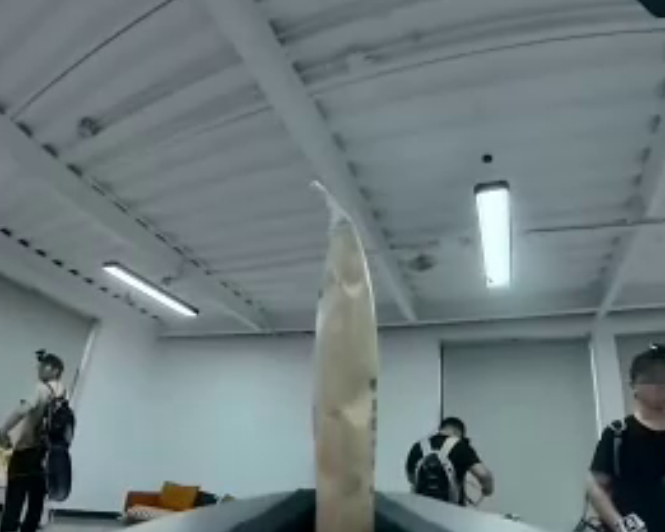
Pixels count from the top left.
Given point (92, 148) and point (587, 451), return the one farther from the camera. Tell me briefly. Point (587, 451) sits farther back.
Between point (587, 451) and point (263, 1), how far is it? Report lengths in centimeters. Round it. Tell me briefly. 425 centimeters or so.
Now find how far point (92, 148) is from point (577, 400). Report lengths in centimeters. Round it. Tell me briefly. Looks like 468 centimeters.
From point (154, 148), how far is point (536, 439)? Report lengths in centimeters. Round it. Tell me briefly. Close to 409 centimeters.
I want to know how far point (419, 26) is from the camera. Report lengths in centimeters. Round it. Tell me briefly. Depth: 158 centimeters.
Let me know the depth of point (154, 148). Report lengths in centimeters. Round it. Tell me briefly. Roughly 240 centimeters from the viewpoint.
